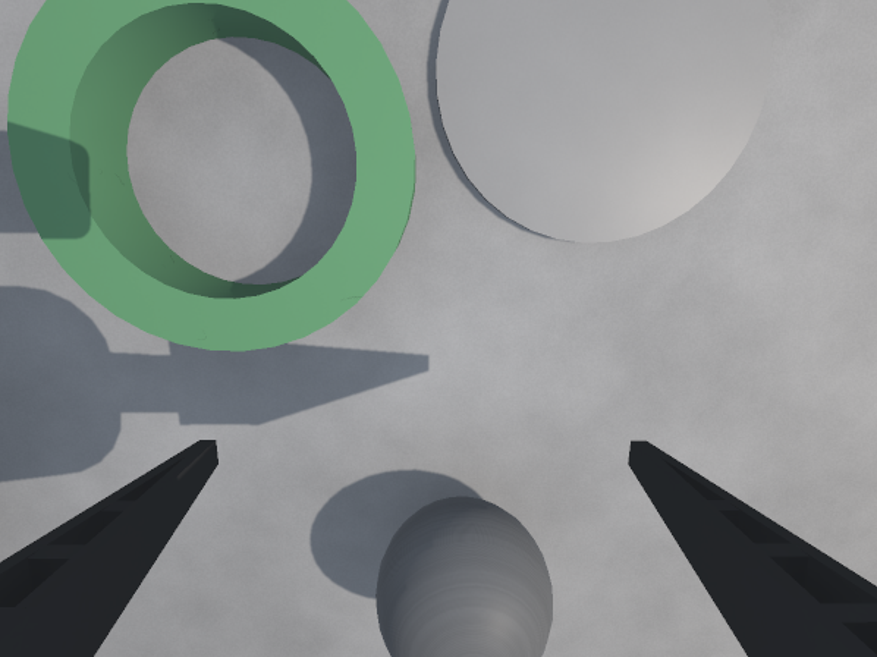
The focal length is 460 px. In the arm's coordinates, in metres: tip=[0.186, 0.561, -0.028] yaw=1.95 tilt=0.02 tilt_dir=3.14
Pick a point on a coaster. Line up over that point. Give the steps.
Coaster: pixel (602, 84)
Spot straight below the gripper: (424, 355)
Error right in the image ≈ 0.054 m
Error up in the image ≈ 0.088 m
Image right, in the arm's axes = (cos(yaw), sin(yaw)) = (cos(1.95), sin(1.95)) = (-0.370, 0.929)
Image up, in the arm's axes = (-sin(yaw), cos(yaw)) = (-0.929, -0.370)
Move = error right × image right + error up × image up = 0.054 × (-0.370, 0.929) + 0.088 × (-0.929, -0.370) = (-0.102, 0.018) m
New position = tip + move = (0.186, 0.561) + (-0.102, 0.018) = (0.084, 0.579) m
Length of the move = √((-0.102)² + 0.018²) = 0.104 m
Lined up before the move (within 0.02 m)? 0.104 ≥ 0.02, so no
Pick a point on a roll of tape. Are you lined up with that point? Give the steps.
Roll of tape: pixel (98, 94)
Spot straight below the gripper: (424, 355)
Error right in the image ≈ -0.090 m
Error up in the image ≈ 0.080 m
Image right, in the arm's axes = (cos(yaw), sin(yaw)) = (cos(1.95), sin(1.95)) = (-0.370, 0.929)
Image up, in the arm's axes = (-sin(yaw), cos(yaw)) = (-0.929, -0.370)
Move = error right × image right + error up × image up = -0.090 × (-0.370, 0.929) + 0.080 × (-0.929, -0.370) = (-0.041, -0.113) m
New position = tip + move = (0.186, 0.561) + (-0.041, -0.113) = (0.145, 0.448) m
Length of the move = √((-0.041)² + (-0.113)²) = 0.120 m
Lined up (within 0.02 m)? 0.120 ≥ 0.02, so no
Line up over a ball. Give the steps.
Ball: pixel (464, 584)
Spot straight below the gripper: (424, 355)
Error right in the image ≈ 0.012 m
Error up in the image ≈ -0.051 m
Image right, in the arm's axes = (cos(yaw), sin(yaw)) = (cos(1.95), sin(1.95)) = (-0.370, 0.929)
Image up, in the arm's axes = (-sin(yaw), cos(yaw)) = (-0.929, -0.370)
Move = error right × image right + error up × image up = 0.012 × (-0.370, 0.929) + (-0.051) × (-0.929, -0.370) = (0.043, 0.030) m
New position = tip + move = (0.186, 0.561) + (0.043, 0.030) = (0.229, 0.591) m
Length of the move = √(0.043² + 0.030²) = 0.052 m
Lined up before the move (within 0.02 m)? 0.052 ≥ 0.02, so no
